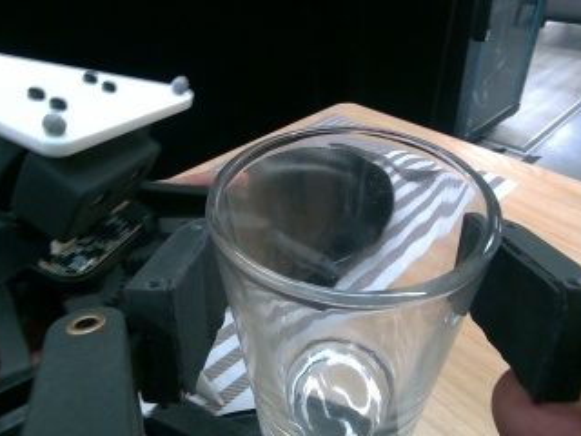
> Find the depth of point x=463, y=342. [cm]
28.8
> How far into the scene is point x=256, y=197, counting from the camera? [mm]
107
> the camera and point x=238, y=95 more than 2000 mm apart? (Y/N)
N
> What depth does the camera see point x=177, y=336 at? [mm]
73
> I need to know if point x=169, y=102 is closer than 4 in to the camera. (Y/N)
N
